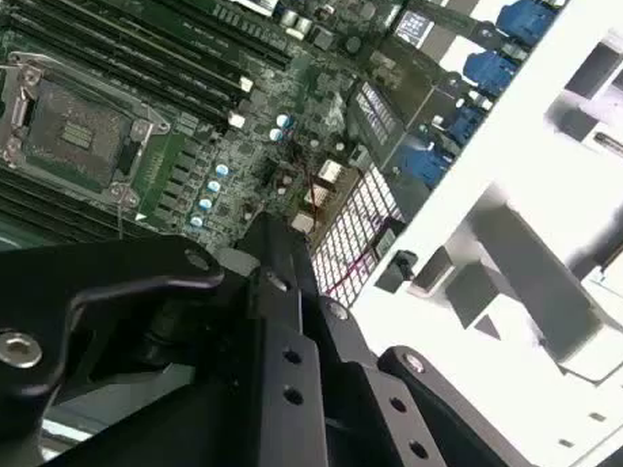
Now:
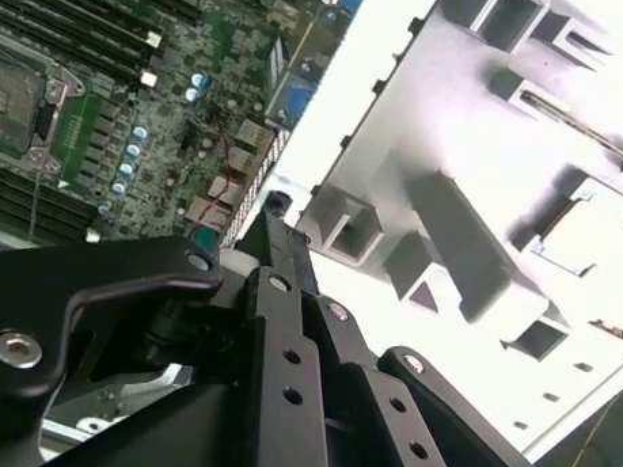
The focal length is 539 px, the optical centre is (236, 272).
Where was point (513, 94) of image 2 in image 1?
[587, 135]
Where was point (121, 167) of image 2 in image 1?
[200, 202]
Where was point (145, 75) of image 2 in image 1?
[234, 117]
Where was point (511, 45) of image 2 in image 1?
[591, 91]
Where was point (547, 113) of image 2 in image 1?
[618, 152]
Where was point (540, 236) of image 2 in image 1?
[601, 267]
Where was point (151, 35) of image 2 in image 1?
[243, 81]
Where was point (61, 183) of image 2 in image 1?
[138, 216]
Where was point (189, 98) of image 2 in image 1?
[272, 137]
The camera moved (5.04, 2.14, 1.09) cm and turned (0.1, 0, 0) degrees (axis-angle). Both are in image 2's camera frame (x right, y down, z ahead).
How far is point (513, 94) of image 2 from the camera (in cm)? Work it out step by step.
In image 1: (587, 135)
Lens distortion: small
Without the rotation = (587, 135) rotated by (-0.1, 0, 0) degrees = (587, 136)
Disparity in x = 587 − 513 = 74 px
Pixels from centre = 587 − 236 = 351 px
Depth = (focal length × move right − pixels from centre × move ahead) / disparity = (539 × 5.04 − 351 × 1.09) / 74 = (2716.56 − 382.59) / 74 = 2333.97 / 74 = 31.5 cm
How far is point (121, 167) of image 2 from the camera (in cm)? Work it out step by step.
In image 1: (200, 202)
Lens distortion: small
Without the rotation = (200, 202) rotated by (-0.1, 0, 0) degrees = (200, 203)
Disparity in x = 200 − 121 = 79 px
Pixels from centre = 200 − 236 = -36 px
Depth = (focal length × move right − pixels from centre × move ahead) / disparity = (539 × 5.04 − (-36) × 1.09) / 79 = (2716.56 − (-39.24)) / 79 = 2755.8 / 79 = 34.9 cm
